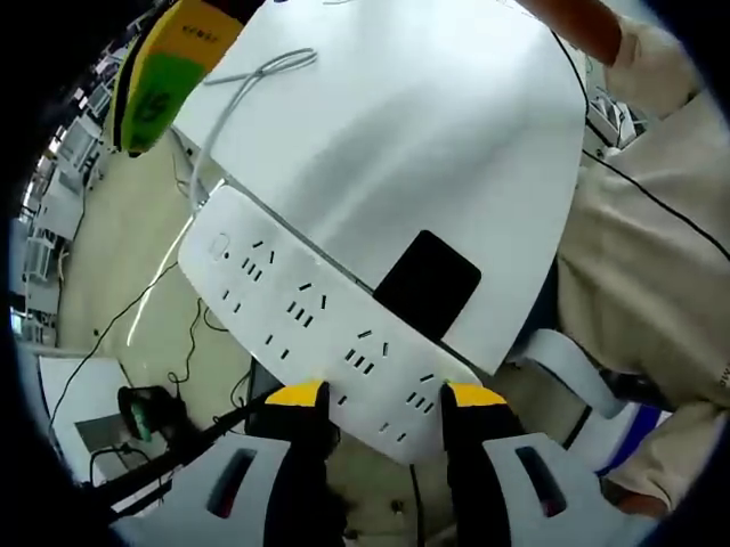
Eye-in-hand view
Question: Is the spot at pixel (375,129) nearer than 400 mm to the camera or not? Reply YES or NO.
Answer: YES

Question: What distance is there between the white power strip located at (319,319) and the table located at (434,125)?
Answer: ~175 mm

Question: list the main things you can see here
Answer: power strip, white table, dark square, gripper fingers, cables, person in beige

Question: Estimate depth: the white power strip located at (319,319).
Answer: About 125 mm from the camera.

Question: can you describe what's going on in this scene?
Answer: a gripper with yellow-tipped fingers is at a white power strip by the edge of a white table, with a dark square lying next to it. a person in beige clothing is on the right, and the room behind has a pale floor with cables and more furniture on it.

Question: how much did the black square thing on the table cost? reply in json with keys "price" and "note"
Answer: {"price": null, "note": "can't tell the price from a photo"}

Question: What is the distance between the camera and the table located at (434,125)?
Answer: It's roughly 172 mm from the lens.

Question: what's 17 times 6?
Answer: 102

